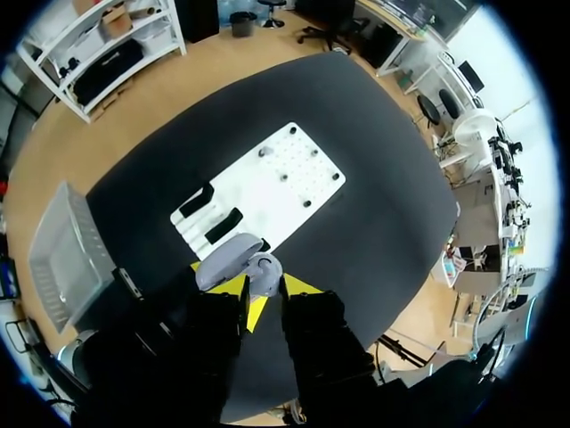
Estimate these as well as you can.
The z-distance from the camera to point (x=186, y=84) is 45.8 inches.
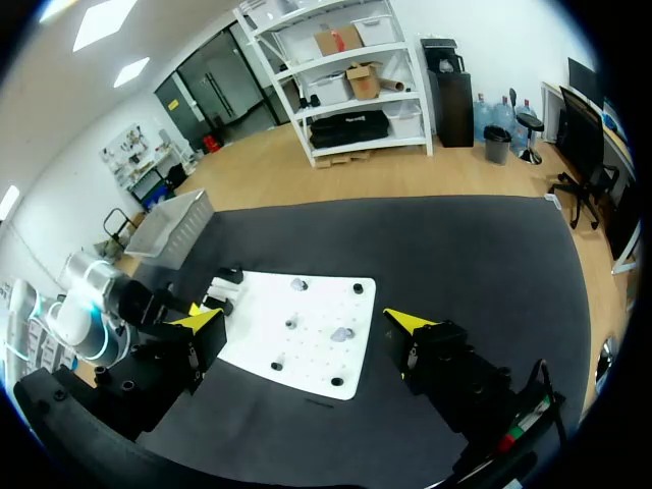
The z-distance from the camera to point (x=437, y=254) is 10.5 inches.
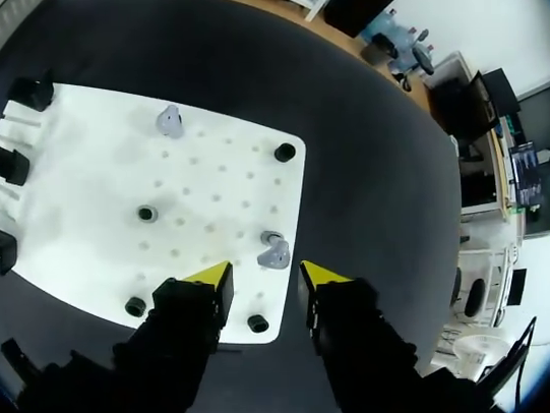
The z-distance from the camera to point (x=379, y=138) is 8.4 inches.
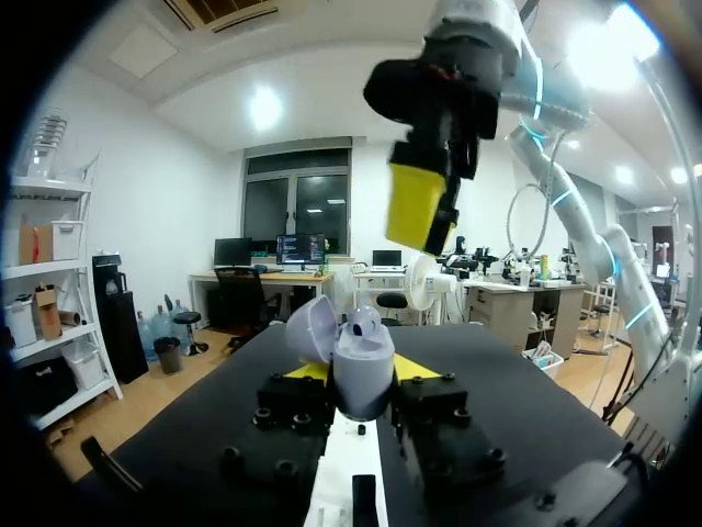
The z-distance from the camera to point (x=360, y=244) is 115.8 inches.
